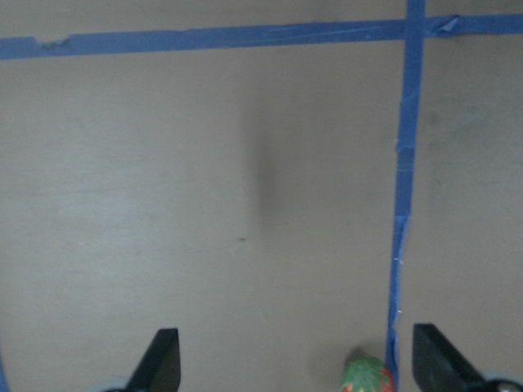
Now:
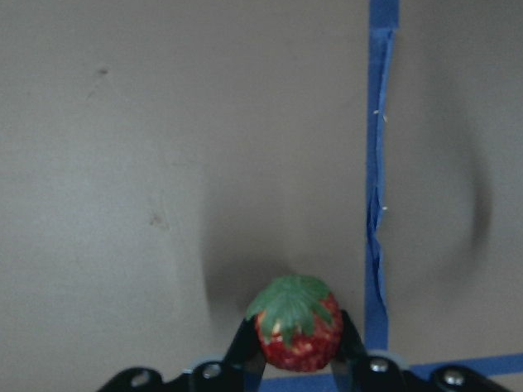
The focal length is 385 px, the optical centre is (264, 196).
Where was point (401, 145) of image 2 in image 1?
[411, 277]
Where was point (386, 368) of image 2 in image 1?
on the gripper
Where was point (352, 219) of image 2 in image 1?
[379, 319]
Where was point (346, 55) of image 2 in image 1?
[380, 227]
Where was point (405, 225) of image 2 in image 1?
[411, 322]
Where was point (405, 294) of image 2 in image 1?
[409, 362]
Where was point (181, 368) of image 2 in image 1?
out of view
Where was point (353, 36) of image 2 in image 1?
[385, 217]
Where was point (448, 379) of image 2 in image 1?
on the gripper
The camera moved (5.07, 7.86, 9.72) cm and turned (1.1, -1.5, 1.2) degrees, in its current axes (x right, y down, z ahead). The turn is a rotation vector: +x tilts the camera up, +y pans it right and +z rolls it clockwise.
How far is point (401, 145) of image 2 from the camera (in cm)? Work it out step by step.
In image 1: (411, 277)
Lens distortion: small
With the camera's turn undone = (411, 277) rotated by (-1.1, 1.5, -1.2) degrees = (425, 282)
Disparity in y = 282 − 145 = 137 px
Pixels from centre = 282 − 196 = 86 px
Depth = (focal length × move down − pixels from centre × move ahead) / disparity = (385 × 7.86 − 86 × 9.72) / 137 = (3026.1 − 835.92) / 137 = 2190.18 / 137 = 16.0 cm
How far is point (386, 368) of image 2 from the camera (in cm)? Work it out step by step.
In image 1: it moves with the camera, so can't triangulate
Depth by eye ≈ 11.1 cm
